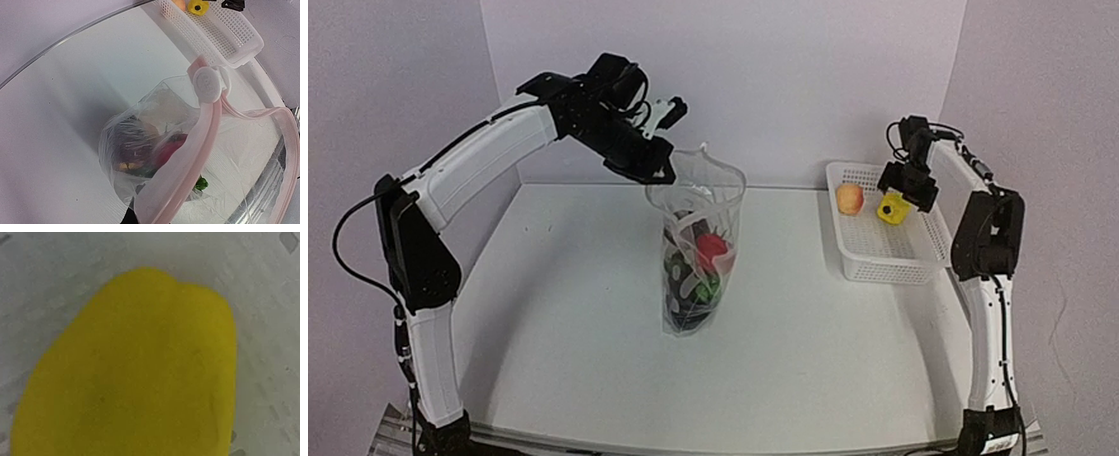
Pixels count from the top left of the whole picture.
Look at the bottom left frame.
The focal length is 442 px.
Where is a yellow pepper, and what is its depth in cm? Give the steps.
Pixel: (128, 397)
Endpoints: (32, 372), (228, 455)
Size in the image = √((228 − 32)² + (455 − 372)²) = 213 px
True size ≈ 6.9 cm
Distance = focal length × true size / size in the image = 442 × 6.9 / 213 = 14.3 cm
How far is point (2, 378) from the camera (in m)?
0.201
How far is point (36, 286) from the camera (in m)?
0.166
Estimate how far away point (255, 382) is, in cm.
17.5
